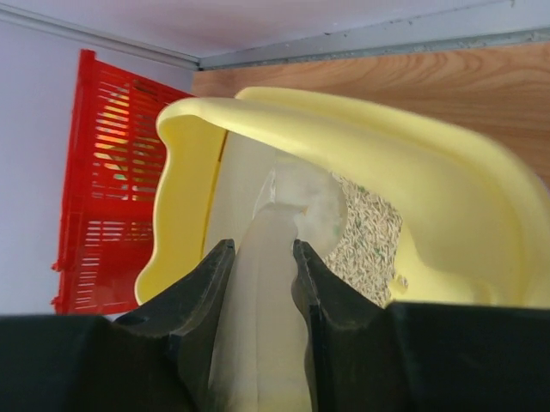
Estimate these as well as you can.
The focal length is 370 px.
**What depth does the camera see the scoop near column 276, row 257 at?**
0.130m, roughly.

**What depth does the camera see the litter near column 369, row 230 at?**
0.308m, roughly.

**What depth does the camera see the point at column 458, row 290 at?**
0.134m, roughly.

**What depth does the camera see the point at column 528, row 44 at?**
0.220m, roughly.

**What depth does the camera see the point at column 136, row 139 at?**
0.529m, roughly.

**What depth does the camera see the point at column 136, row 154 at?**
0.516m, roughly.

